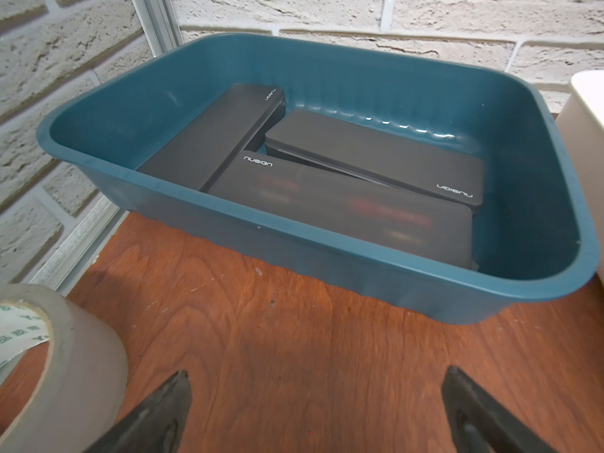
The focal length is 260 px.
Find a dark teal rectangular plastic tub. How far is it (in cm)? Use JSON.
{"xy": [472, 110], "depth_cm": 26.9}
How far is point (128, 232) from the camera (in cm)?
21.9
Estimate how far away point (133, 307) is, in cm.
17.8
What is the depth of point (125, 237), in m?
0.22
